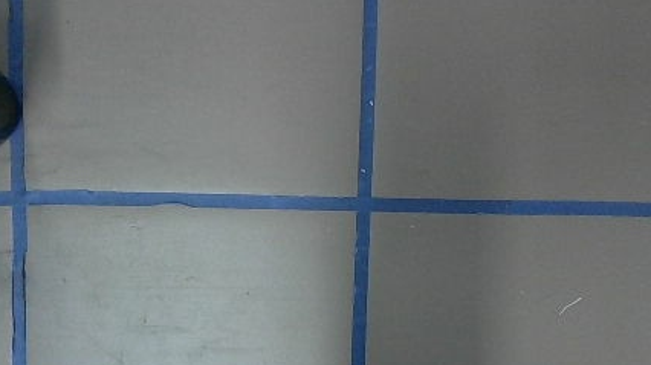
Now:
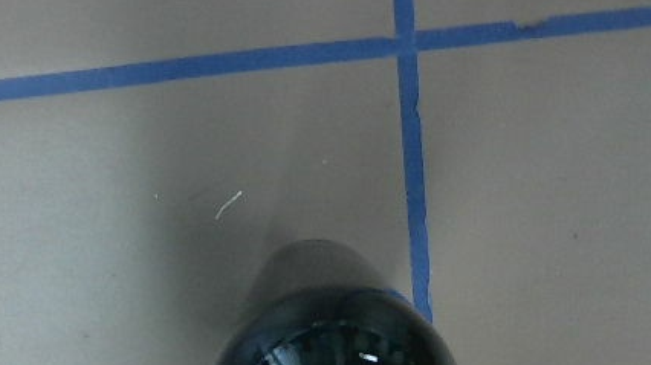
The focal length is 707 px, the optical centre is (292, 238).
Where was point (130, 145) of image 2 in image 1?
[510, 255]
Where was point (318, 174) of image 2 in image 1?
[637, 293]
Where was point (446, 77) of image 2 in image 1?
out of view
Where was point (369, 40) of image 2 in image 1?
out of view
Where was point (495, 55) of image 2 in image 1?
out of view
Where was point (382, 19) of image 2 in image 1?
out of view
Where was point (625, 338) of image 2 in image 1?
out of view
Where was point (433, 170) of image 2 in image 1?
out of view
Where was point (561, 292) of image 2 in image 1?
out of view
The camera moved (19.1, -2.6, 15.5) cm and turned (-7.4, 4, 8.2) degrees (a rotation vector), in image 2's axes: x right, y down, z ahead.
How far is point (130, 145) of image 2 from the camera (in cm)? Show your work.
In image 1: (510, 255)
Lens distortion: small
Without the rotation = (510, 255) rotated by (7.4, -4, -8.2) degrees = (452, 137)
Shift in x = 452 - 130 = 322 px
Pixels from centre = 452 - 292 = 160 px
Depth = (focal length · move right - pixels from centre · move ahead) / shift = (707 · 19.1 - 160 · 15.5) / 322 = (13503.7 - 2480) / 322 = 11023.7 / 322 = 34.2 cm
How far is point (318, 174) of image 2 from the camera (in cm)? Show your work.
In image 1: (637, 293)
Lens distortion: small
Without the rotation = (637, 293) rotated by (7.4, -4, -8.2) degrees = (576, 157)
Shift in x = 576 - 318 = 258 px
Pixels from centre = 576 - 292 = 284 px
Depth = (focal length · move right - pixels from centre · move ahead) / shift = (707 · 19.1 - 284 · 15.5) / 258 = (13503.7 - 4402) / 258 = 9101.7 / 258 = 35.3 cm
